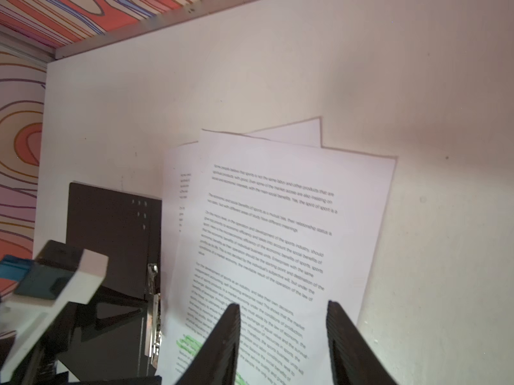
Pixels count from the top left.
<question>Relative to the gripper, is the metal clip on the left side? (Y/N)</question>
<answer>Y</answer>
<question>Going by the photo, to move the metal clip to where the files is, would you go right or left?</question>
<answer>right</answer>
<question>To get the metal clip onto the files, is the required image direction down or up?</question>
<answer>up</answer>
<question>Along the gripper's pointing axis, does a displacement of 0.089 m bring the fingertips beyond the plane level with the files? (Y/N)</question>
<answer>N</answer>
